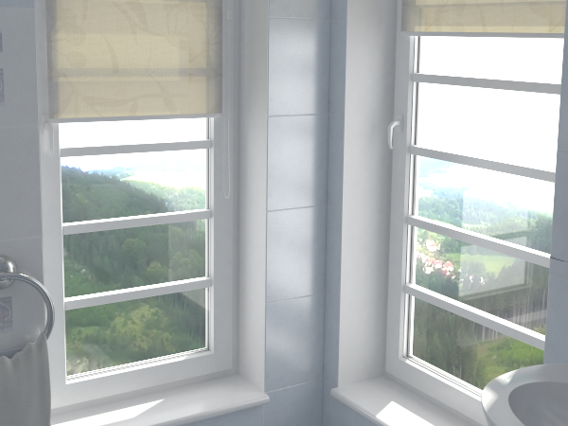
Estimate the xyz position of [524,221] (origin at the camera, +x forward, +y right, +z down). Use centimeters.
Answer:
(251, 73, 3)

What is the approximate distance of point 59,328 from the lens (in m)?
2.84

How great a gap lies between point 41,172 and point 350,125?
1.04m

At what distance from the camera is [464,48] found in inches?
105

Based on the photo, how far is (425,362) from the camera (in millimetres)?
2994

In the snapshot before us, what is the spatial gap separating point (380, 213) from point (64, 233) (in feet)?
3.61

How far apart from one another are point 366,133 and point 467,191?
455 mm

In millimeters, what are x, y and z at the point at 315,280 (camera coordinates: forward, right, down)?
(3103, 118, 248)

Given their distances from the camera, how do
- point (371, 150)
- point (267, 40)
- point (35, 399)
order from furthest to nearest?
point (371, 150)
point (267, 40)
point (35, 399)

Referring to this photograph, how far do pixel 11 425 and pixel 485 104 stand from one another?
1.72m

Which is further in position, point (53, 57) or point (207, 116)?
point (207, 116)

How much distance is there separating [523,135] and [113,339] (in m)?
1.54

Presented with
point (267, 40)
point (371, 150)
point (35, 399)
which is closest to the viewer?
point (35, 399)

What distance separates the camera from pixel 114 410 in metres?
2.94

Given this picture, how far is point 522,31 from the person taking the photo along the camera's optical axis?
2.39 m

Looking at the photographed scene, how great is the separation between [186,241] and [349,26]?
954mm

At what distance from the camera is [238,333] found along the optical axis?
322 cm

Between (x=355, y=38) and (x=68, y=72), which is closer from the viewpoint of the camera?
(x=68, y=72)

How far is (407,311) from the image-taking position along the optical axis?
3.06 m

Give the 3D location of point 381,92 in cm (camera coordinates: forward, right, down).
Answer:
(298, 35, -43)

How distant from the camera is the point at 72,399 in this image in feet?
9.56

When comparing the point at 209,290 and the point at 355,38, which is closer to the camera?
the point at 355,38

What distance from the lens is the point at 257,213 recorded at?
300 centimetres
